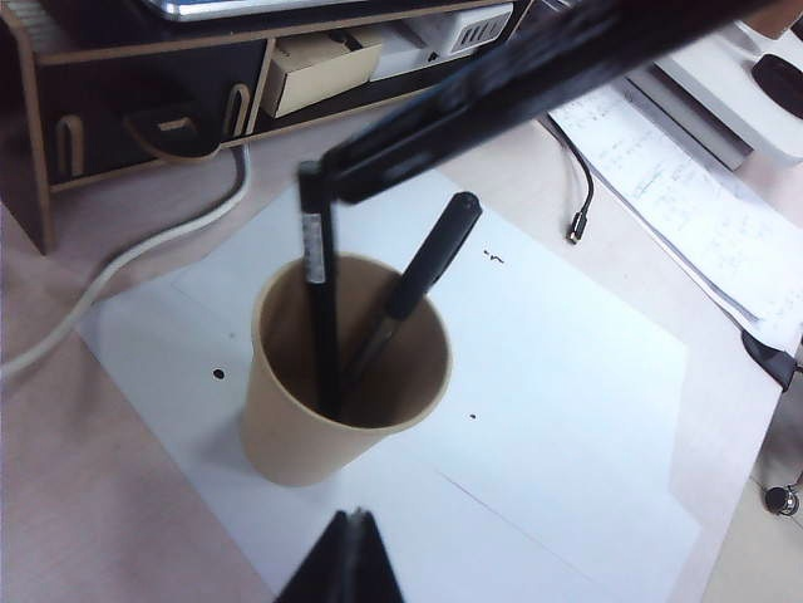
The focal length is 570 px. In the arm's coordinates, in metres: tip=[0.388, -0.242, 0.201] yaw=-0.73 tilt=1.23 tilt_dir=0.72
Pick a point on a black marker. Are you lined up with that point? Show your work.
Black marker: at (434, 255)
Spot straight below the gripper: below the picture
Error right in the picture: about 0.032 m
Error up in the picture: about 0.116 m
Picture right, in the arm's axes = (cos(yaw), sin(yaw)) = (cos(-0.73), sin(-0.73)) = (0.745, -0.667)
Picture up, in the arm's axes = (-sin(yaw), cos(yaw)) = (0.667, 0.745)
Move = error right * picture right + error up * picture up = 0.032 * (0.745, -0.667) + 0.116 * (0.667, 0.745) = (0.101, 0.065) m
Target = tip + move = (0.388, -0.242) + (0.101, 0.065) = (0.489, -0.177) m
Distance to move = sqrt(0.101^2 + 0.065^2) = 0.120 m
Lined up (within 0.02 m)? 0.120 >= 0.02, so no
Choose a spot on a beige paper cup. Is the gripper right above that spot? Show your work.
Beige paper cup: at (300, 426)
Spot straight below the gripper: below the picture
Error right in the picture: about 0.000 m
Error up in the picture: about 0.060 m
Picture right, in the arm's axes = (cos(yaw), sin(yaw)) = (cos(-0.73), sin(-0.73)) = (0.745, -0.667)
Picture up, in the arm's axes = (-sin(yaw), cos(yaw)) = (0.667, 0.745)
Move = error right * picture right + error up * picture up = 0.000 * (0.745, -0.667) + 0.060 * (0.667, 0.745) = (0.040, 0.045) m
Target = tip + move = (0.388, -0.242) + (0.040, 0.045) = (0.428, -0.197) m
Distance to move = sqrt(0.040^2 + 0.045^2) = 0.060 m
Lined up (within 0.02 m)? 0.060 >= 0.02, so no
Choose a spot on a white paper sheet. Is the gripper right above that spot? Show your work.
White paper sheet: at (563, 413)
Spot straight below the gripper: below the picture
Error right in the picture: about 0.169 m
Error up in the picture: about 0.144 m
Picture right, in the arm's axes = (cos(yaw), sin(yaw)) = (cos(-0.73), sin(-0.73)) = (0.745, -0.667)
Picture up, in the arm's axes = (-sin(yaw), cos(yaw)) = (0.667, 0.745)
Move = error right * picture right + error up * picture up = 0.169 * (0.745, -0.667) + 0.144 * (0.667, 0.745) = (0.222, -0.005) m
Target = tip + move = (0.388, -0.242) + (0.222, -0.005) = (0.610, -0.247) m
Distance to move = sqrt(0.222^2 + (-0.005)^2) = 0.222 m
Lined up (within 0.02 m)? 0.222 >= 0.02, so no
